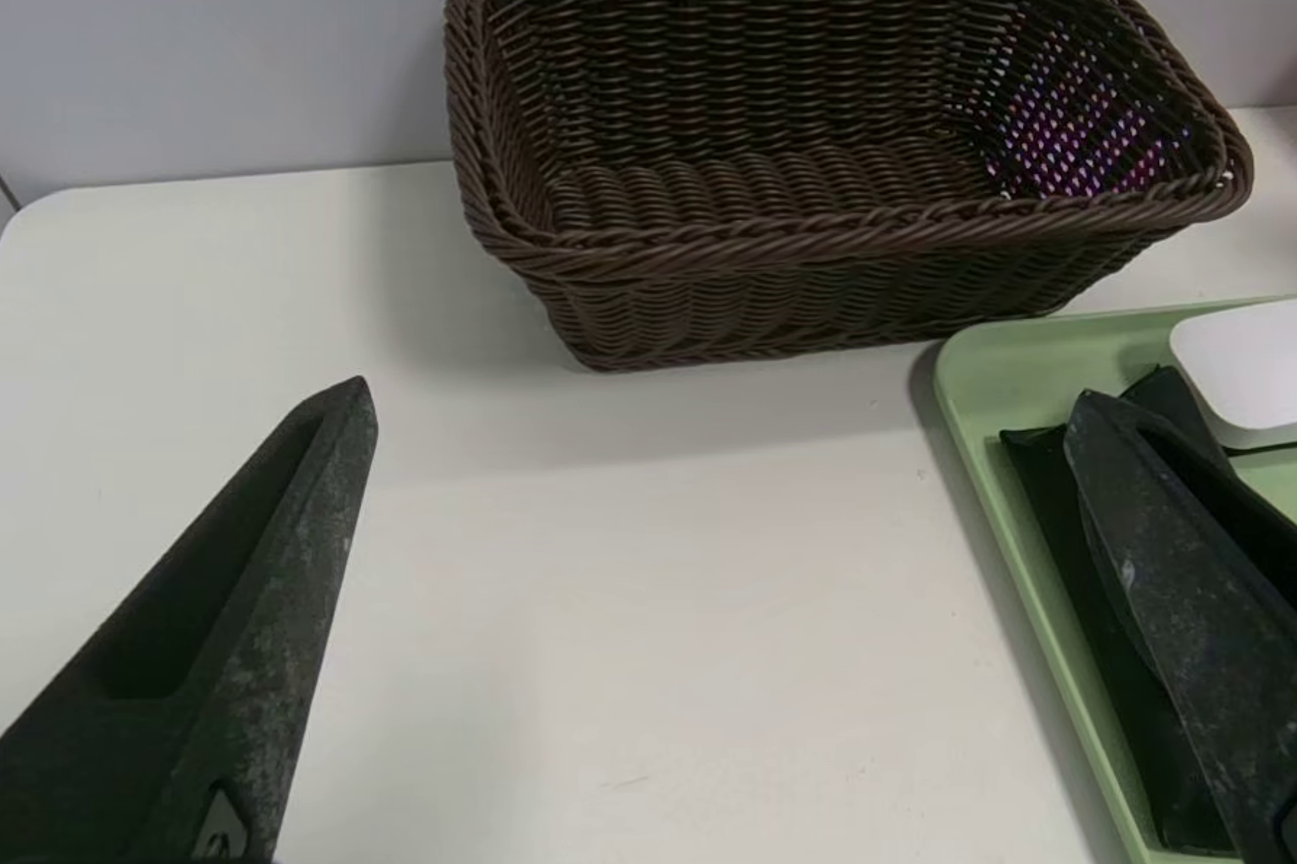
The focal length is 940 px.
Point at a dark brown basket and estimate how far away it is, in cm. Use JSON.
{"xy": [825, 144], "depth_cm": 49.3}
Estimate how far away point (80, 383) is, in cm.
40.4
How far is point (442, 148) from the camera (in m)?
0.496
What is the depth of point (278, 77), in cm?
45.1
